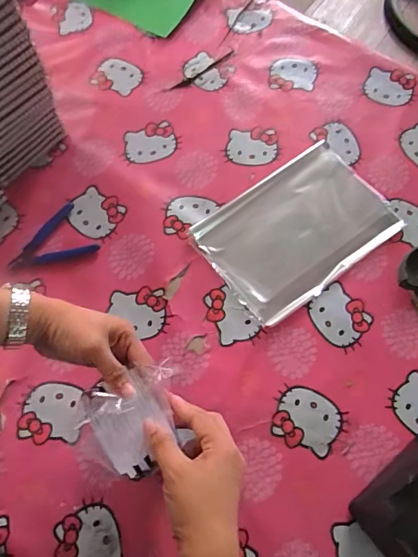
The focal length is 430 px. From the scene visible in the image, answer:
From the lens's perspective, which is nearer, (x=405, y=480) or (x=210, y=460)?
(x=210, y=460)

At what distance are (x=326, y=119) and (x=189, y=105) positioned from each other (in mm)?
221

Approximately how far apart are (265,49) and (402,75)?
0.764 feet

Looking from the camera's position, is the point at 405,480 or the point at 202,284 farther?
the point at 202,284

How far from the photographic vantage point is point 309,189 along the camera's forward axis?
2.123 ft

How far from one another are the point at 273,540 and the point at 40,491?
272 millimetres

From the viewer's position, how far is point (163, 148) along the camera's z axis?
0.68 meters

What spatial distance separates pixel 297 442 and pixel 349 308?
18.7 centimetres

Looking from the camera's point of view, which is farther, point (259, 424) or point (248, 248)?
point (248, 248)

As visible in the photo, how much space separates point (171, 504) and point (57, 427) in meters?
0.24

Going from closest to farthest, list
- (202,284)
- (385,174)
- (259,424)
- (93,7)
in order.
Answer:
(259,424) → (202,284) → (385,174) → (93,7)

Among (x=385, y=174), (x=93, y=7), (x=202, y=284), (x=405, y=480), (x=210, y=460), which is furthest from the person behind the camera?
(x=93, y=7)

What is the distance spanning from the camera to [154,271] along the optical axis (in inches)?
23.56

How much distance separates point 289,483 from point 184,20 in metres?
0.76

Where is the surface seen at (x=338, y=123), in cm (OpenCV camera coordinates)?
(20.5, -24.5, 68.8)

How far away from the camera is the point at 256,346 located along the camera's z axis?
56.6 centimetres

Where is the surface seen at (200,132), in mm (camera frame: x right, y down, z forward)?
(-13, -232, 689)

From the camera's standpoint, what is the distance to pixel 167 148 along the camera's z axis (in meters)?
0.68

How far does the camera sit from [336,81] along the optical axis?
0.72 meters

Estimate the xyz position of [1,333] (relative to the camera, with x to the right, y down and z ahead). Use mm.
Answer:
(-185, 49, 386)

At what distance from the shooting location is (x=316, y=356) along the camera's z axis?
0.56 m

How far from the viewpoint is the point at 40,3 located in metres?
0.79

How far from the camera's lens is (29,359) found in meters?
0.55
